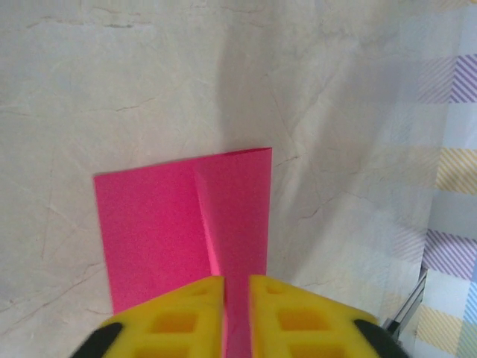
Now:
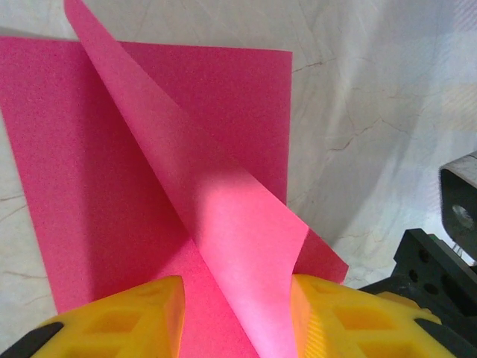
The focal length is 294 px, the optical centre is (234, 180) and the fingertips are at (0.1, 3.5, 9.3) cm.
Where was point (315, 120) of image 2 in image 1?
[290, 198]
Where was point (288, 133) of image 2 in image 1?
[269, 208]
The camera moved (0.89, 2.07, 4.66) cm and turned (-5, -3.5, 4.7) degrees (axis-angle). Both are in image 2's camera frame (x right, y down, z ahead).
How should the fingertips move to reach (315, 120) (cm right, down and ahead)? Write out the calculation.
Same point in image 1: (290, 198)
Lens distortion: small
Without the rotation = (290, 198) rotated by (5, 3.5, -4.7) degrees = (309, 167)
Parallax in y = 167 - 120 = 47 px
Pixels from centre = 167 - 180 = -13 px
Depth = (focal length × move down - pixels from centre × move ahead) / parallax = (294 × 2.07 - (-13) × 4.66) / 47 = (608.58 - (-60.58)) / 47 = 669.16 / 47 = 14.2 cm
Right of the camera = (x - centre x) × depth / focal length = (315 - 234) × 14.2 / 294 = 3.9 cm
Down from the camera = (y - centre y) × depth / focal length = (120 - 180) × 14.2 / 294 = -2.9 cm
From the fingertips = (right, down, depth) - fingertips = (3.9, -2.9, 14.2) - (0.1, 3.5, 9.3) = (3.8, -6.4, 4.9) cm
Would the fingertips close on that exact spot? no
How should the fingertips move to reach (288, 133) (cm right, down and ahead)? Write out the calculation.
Same point in image 1: (269, 208)
Lens distortion: small
Without the rotation = (269, 208) rotated by (5, 3.5, -4.7) degrees = (288, 179)
Parallax in y = 179 - 133 = 46 px
Pixels from centre = 179 - 180 = -1 px
Depth = (focal length × move down - pixels from centre × move ahead) / parallax = (294 × 2.07 - (-1) × 4.66) / 46 = (608.58 - (-4.66)) / 46 = 613.24 / 46 = 13.3 cm
Right of the camera = (x - centre x) × depth / focal length = (288 - 234) × 13.3 / 294 = 2.4 cm
Down from the camera = (y - centre y) × depth / focal length = (133 - 180) × 13.3 / 294 = -2.1 cm
From the fingertips = (right, down, depth) - fingertips = (2.4, -2.1, 13.3) - (0.1, 3.5, 9.3) = (2.3, -5.6, 4.0) cm
Would the fingertips close on that exact spot? no
